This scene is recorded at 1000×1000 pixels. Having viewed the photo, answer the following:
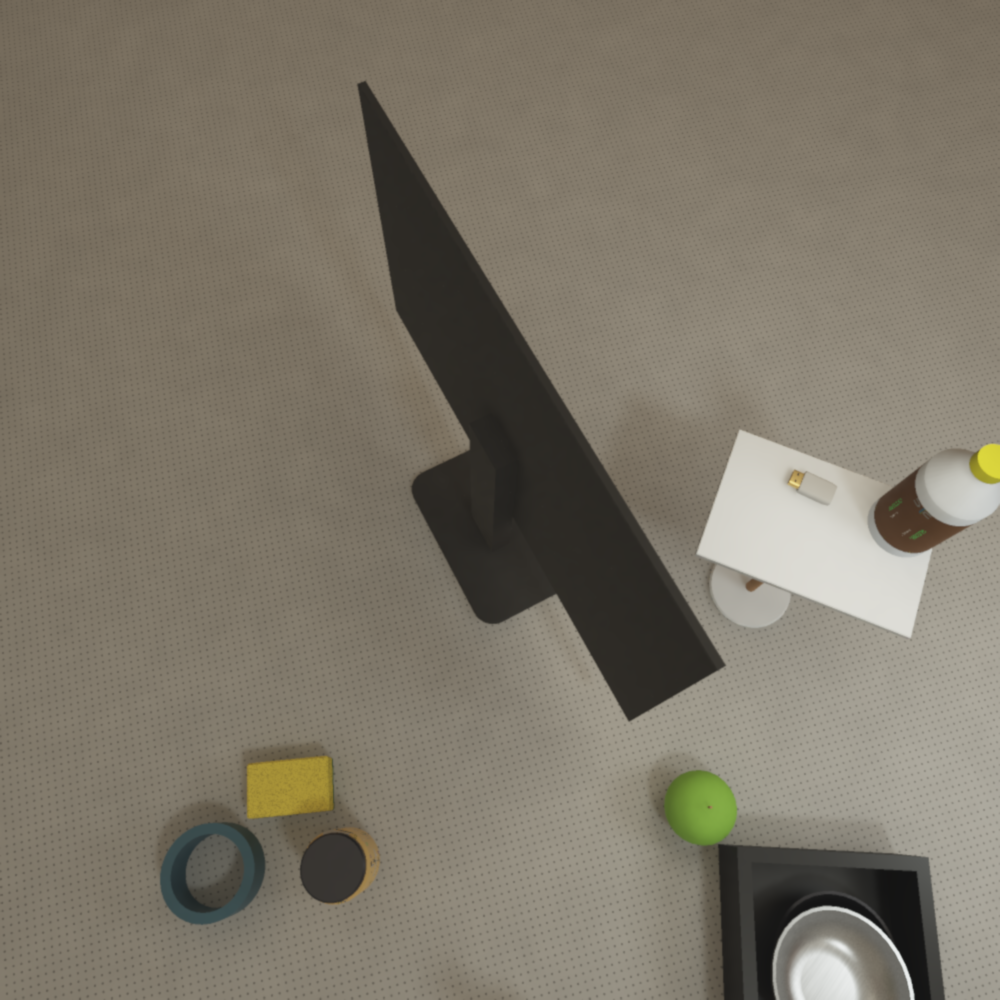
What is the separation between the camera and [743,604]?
3.377ft

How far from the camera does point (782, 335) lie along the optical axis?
3.846 ft

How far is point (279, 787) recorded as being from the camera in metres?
0.917

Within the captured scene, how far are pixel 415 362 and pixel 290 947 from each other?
721 millimetres

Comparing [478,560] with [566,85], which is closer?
[478,560]

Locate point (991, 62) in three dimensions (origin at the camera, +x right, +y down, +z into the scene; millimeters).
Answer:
(798, -711, 1358)

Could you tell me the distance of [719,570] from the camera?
1.044 m

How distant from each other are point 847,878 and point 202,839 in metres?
0.717

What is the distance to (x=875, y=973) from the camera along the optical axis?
2.853 ft

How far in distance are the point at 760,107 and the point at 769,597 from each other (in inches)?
31.24

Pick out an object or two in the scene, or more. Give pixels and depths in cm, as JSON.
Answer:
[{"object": "sponge", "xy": [290, 787], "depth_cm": 91.7}, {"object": "jar", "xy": [339, 865], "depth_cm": 82.5}]

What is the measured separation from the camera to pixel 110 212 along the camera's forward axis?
1.220 meters

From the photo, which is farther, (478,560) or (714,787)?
(478,560)

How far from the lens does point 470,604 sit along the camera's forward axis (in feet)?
3.353

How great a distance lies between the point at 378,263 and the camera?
119.9 centimetres

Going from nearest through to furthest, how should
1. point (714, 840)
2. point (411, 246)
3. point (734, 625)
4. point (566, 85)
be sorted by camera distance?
point (411, 246) → point (714, 840) → point (734, 625) → point (566, 85)

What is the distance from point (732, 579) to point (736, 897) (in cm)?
36.1

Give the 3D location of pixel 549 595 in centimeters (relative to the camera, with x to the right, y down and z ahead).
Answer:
(6.1, 11.7, 102.7)
